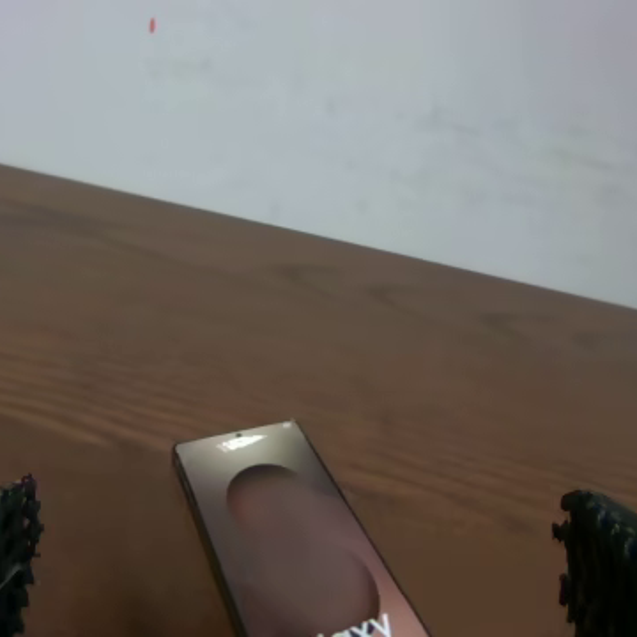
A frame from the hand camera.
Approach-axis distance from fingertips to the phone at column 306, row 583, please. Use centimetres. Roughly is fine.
11cm
